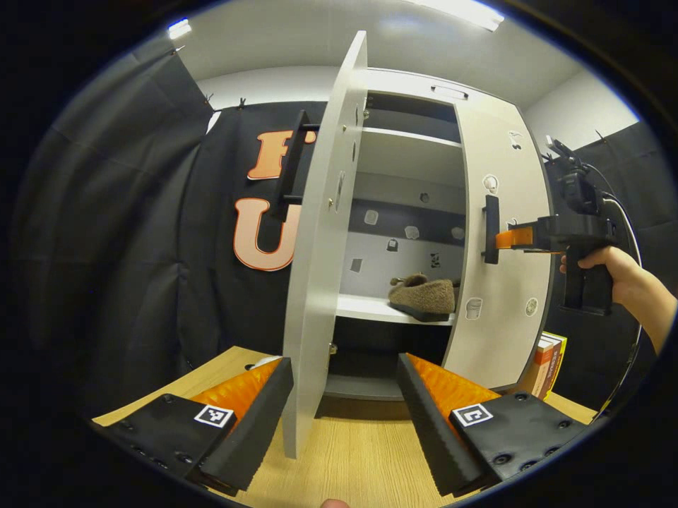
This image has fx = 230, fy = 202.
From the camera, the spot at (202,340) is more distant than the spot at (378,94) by 0.337 meters.
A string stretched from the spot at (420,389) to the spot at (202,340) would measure 1.062 meters.
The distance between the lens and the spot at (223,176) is 0.921 meters.
